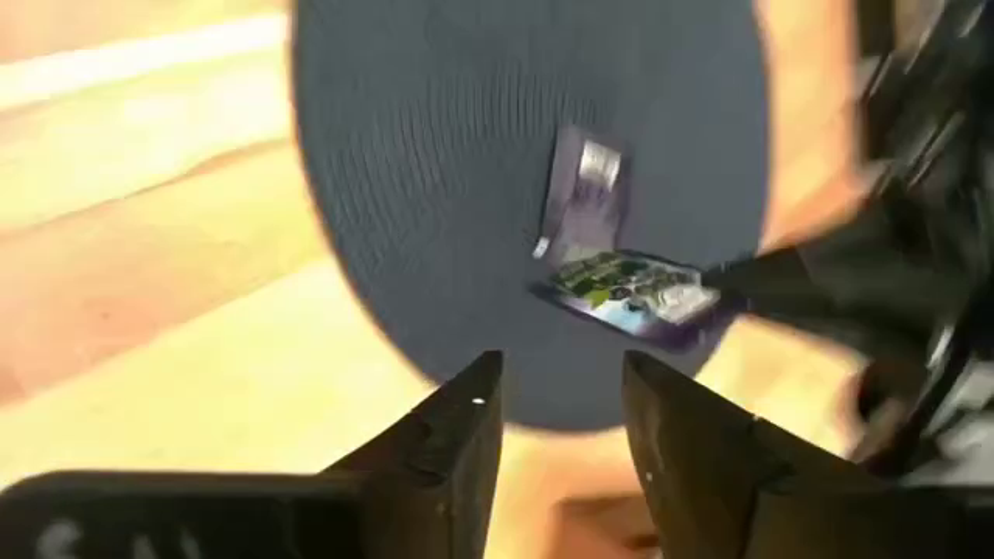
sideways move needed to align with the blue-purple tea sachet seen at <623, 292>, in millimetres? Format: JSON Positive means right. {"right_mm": 39}
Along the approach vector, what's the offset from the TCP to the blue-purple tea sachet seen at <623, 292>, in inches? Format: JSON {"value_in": 3.8}
